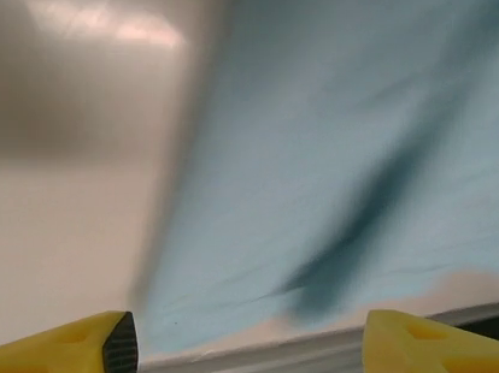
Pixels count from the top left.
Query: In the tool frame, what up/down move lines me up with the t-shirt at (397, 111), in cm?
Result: It's 3 centimeters up.
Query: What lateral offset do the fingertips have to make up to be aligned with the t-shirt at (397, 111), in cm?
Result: It comes to 4 centimeters to the right.
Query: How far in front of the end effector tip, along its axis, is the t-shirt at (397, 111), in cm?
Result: Approx. 6 centimeters.
